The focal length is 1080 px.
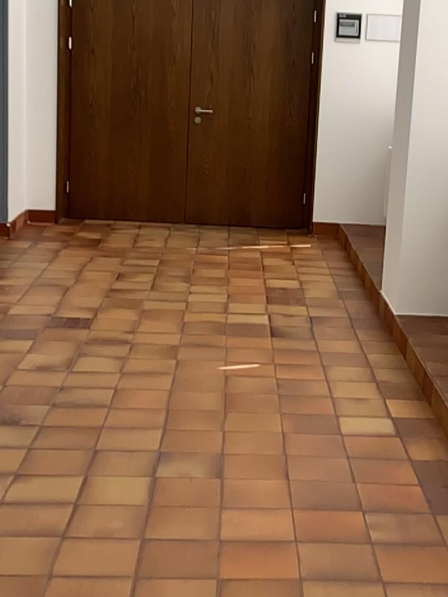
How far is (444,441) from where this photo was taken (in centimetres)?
442

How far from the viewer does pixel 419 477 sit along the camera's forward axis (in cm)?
409

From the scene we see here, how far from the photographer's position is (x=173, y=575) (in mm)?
3310

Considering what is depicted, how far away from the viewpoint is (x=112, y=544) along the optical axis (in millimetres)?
3495

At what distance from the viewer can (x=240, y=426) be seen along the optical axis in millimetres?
4557

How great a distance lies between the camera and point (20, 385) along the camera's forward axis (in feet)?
16.2

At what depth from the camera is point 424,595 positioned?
3.23 meters
